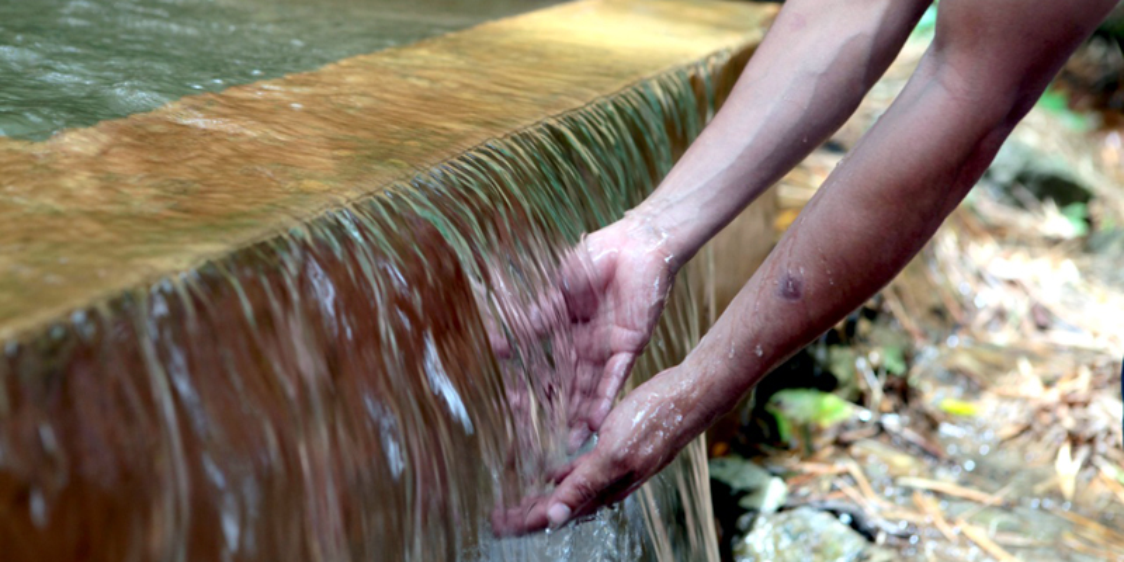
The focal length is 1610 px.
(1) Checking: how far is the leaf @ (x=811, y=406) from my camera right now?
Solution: 160.6 centimetres
